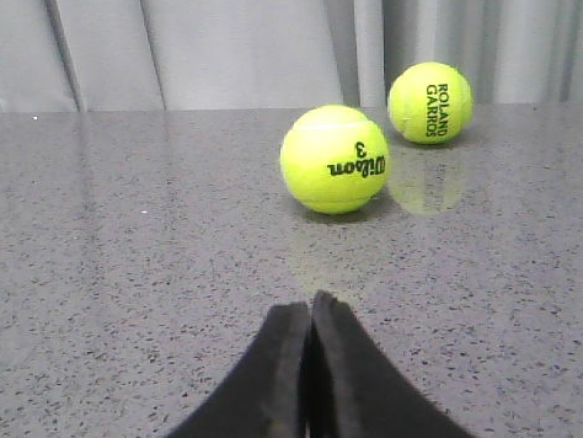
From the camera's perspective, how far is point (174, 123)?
61.7 cm

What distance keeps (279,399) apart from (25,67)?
0.662 meters

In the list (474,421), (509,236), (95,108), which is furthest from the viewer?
(95,108)

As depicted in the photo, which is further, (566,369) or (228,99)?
(228,99)

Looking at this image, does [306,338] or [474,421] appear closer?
[306,338]

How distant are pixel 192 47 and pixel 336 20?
15.4cm

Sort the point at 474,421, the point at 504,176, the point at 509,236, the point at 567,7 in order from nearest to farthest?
the point at 474,421
the point at 509,236
the point at 504,176
the point at 567,7

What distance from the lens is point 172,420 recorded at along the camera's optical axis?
0.227 m

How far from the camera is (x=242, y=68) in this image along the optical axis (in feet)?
2.091

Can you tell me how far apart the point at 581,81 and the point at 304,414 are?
24.66 inches

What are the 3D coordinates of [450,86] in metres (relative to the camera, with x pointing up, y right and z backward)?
(0.104, 0.125, -0.469)

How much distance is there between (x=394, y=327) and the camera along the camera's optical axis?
0.270 m

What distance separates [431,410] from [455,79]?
434mm

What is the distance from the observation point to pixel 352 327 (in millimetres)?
107

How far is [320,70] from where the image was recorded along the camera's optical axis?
0.626 metres

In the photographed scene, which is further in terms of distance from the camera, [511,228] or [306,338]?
[511,228]

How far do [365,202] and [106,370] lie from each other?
0.186 metres

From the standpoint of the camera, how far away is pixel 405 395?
83 mm

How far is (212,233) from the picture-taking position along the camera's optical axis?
14.68 inches

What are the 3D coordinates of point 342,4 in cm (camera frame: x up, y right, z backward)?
(22.1, 5.2, -61.5)

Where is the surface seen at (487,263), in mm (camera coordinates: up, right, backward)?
(-24, 104, -317)

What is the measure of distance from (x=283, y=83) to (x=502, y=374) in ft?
1.506

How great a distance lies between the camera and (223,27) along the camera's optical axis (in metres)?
0.622
